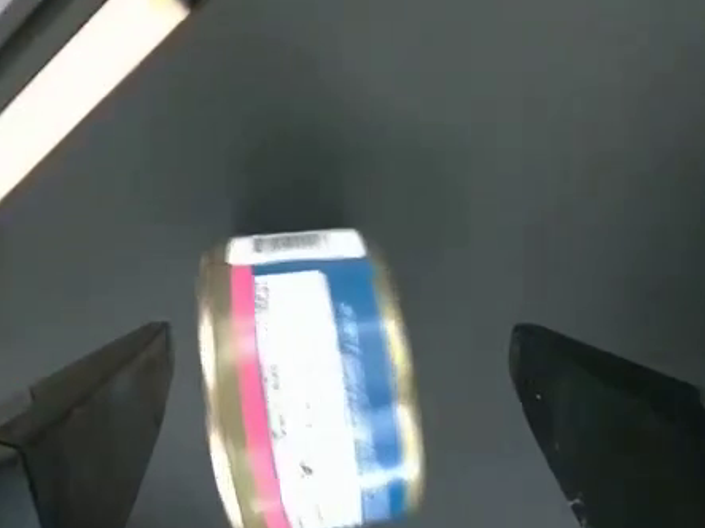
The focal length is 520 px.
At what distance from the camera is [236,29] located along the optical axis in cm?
15.8

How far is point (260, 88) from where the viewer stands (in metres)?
0.164

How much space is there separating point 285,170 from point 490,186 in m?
0.070

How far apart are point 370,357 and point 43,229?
0.129 metres

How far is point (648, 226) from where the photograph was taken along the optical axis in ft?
0.615

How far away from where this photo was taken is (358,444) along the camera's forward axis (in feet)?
0.359

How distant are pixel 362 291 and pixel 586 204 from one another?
0.104m

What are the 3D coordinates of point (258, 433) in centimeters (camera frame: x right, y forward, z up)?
(-2.0, 10.7, -3.5)

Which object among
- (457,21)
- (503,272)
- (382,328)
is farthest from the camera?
(503,272)

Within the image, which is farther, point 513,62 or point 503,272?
point 503,272

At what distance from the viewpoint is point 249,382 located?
0.108 metres

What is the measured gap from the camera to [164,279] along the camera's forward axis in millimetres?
179

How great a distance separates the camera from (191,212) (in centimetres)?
17.4

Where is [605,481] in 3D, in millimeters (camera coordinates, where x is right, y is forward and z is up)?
(38, 83, -33)

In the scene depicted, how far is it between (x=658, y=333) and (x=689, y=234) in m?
0.037

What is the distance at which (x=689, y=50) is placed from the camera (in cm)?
17.1

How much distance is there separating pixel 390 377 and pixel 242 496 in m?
0.041

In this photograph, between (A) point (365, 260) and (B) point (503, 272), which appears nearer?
(A) point (365, 260)

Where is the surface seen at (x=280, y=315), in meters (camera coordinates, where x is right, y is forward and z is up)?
(-0.016, 0.113, -0.011)

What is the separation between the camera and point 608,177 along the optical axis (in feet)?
0.596

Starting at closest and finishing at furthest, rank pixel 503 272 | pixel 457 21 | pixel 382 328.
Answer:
1. pixel 382 328
2. pixel 457 21
3. pixel 503 272

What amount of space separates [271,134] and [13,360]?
129 mm
